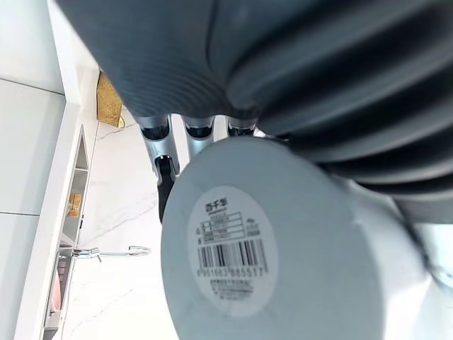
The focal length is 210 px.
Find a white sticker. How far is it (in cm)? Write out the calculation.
Position in the image: (233, 260)
Opposite edges: (232, 187), (232, 316)
Size in pixels = 316 - 187 = 129 px
Real size ≈ 5.0 cm
Distance = focal length * real size / size in pixels = 210 * 5.0 / 129 = 8.1 cm
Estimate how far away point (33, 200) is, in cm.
53.1
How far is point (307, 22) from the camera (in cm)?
5.0
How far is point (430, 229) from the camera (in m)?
0.065
